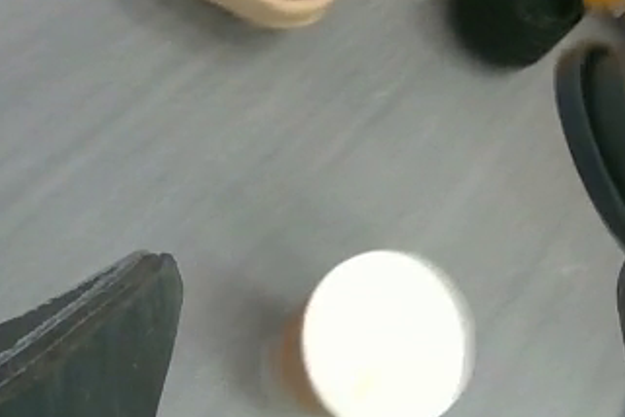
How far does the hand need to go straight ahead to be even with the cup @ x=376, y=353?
around 8.9 cm
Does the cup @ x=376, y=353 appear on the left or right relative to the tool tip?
left
